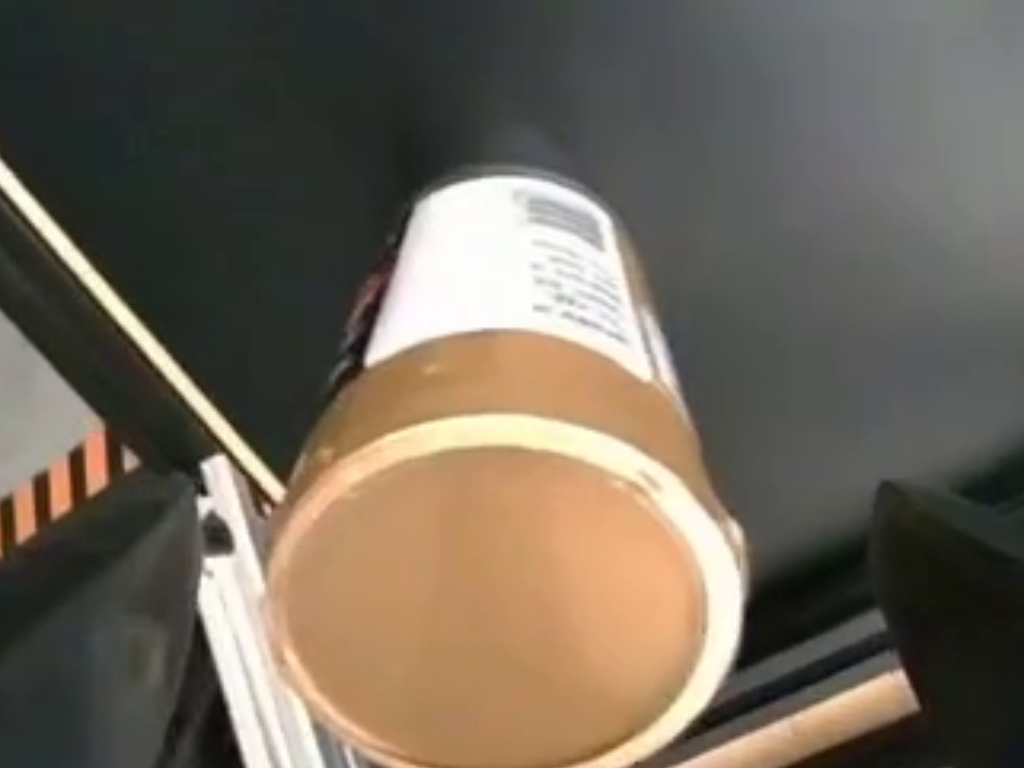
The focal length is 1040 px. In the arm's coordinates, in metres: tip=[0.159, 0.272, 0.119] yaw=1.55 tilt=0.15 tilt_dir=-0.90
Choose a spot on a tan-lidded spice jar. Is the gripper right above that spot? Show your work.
Tan-lidded spice jar: at (508, 549)
Spot straight below the gripper: (548, 478)
Gap right in the image ~ -0.005 m
Gap up in the image ~ -0.011 m
Image right, in the arm's axes = (cos(yaw), sin(yaw)) = (cos(1.55), sin(1.55)) = (0.021, 1.000)
Image up, in the arm's axes = (-sin(yaw), cos(yaw)) = (-1.000, 0.021)
Move = gap right * image right + gap up * image up = -0.005 * (0.021, 1.000) + (-0.011) * (-1.000, 0.021) = (0.011, -0.005) m
Target = tip + move = (0.159, 0.272) + (0.011, -0.005) = (0.170, 0.267) m
Length of the move = sqrt(0.011**2 + (-0.005)**2) = 0.012 m
Lined up (within 0.02 m)? 0.012 < 0.02, so yes
